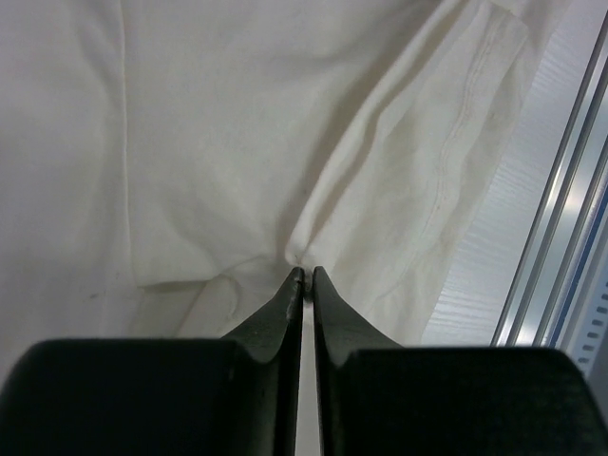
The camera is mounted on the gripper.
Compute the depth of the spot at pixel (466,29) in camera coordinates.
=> 186 mm
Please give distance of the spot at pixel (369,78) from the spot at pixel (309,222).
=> 71 mm
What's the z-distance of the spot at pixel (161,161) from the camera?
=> 141 mm
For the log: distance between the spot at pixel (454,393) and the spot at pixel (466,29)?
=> 204 mm
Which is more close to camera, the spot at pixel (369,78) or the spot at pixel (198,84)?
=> the spot at pixel (198,84)
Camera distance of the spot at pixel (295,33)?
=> 154 mm
